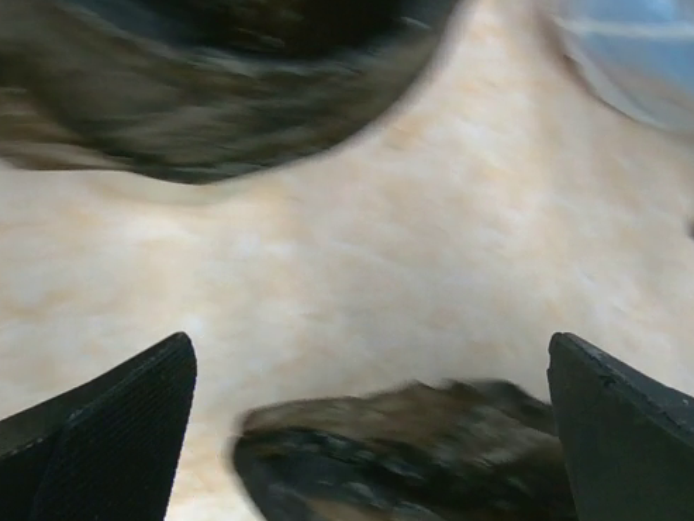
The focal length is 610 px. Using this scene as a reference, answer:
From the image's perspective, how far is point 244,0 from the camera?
417 millimetres

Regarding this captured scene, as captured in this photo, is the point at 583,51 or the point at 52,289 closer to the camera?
the point at 52,289

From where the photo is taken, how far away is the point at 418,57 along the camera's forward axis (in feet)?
0.90

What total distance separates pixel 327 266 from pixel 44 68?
0.27 meters

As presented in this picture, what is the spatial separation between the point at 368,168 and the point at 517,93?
7.14 inches

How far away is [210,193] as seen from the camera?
0.46 meters

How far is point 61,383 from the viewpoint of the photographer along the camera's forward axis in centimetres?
40.5

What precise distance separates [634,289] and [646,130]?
176mm

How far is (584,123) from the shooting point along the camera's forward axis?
601 millimetres

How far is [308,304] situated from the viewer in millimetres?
471

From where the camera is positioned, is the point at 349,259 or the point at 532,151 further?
the point at 532,151

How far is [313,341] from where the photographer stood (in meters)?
0.47

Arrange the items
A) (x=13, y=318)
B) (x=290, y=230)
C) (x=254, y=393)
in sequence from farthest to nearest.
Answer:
(x=290, y=230), (x=254, y=393), (x=13, y=318)

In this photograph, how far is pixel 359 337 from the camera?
1.574 ft

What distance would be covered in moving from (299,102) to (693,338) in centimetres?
52.1

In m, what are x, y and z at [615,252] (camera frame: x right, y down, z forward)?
(0.263, -0.008, 0.583)

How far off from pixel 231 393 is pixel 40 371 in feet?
0.41

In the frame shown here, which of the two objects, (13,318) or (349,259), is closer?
(13,318)

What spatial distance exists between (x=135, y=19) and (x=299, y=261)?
0.28 m

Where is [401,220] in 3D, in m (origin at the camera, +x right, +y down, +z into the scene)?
(0.047, -0.034, 0.512)

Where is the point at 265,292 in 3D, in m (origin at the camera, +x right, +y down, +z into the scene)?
(-0.061, 0.024, 0.462)

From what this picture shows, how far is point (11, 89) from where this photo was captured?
0.971 feet

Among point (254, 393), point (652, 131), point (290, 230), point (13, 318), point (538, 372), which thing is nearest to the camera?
point (13, 318)
